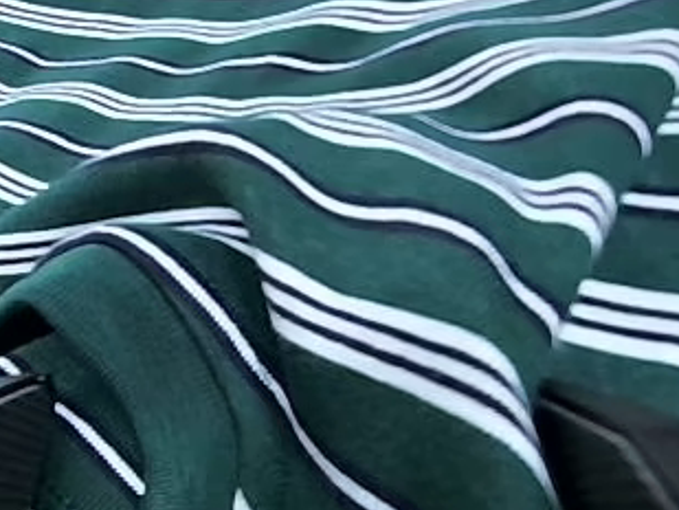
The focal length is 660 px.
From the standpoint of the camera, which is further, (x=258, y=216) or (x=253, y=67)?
(x=253, y=67)

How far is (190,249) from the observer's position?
0.105m

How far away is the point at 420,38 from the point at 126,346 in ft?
0.305

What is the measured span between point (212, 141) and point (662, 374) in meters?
0.076

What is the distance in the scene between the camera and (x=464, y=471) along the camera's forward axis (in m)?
0.075

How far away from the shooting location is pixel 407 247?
0.097 meters

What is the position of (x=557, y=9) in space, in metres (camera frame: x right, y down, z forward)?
(0.045, -0.051, 0.154)

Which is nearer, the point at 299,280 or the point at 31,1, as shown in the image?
the point at 299,280

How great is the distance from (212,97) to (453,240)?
97 millimetres

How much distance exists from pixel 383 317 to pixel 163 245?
39 millimetres

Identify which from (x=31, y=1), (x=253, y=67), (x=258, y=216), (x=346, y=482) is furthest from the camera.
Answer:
(x=31, y=1)

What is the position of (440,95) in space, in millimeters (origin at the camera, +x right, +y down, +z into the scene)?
(19, -31, 137)

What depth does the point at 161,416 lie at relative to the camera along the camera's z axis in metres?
0.095

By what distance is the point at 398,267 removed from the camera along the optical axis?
9.5 centimetres

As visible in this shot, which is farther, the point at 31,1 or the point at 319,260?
the point at 31,1

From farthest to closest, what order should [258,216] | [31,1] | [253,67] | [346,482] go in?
1. [31,1]
2. [253,67]
3. [258,216]
4. [346,482]

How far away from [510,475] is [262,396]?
3.7cm

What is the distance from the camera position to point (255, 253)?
102 millimetres

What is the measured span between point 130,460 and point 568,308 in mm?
70

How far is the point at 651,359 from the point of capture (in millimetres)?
103

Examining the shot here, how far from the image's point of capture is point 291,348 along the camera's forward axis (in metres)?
0.093

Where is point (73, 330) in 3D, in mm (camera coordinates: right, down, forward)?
(-41, 11, 97)

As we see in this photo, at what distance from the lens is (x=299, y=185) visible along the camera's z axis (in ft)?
0.344
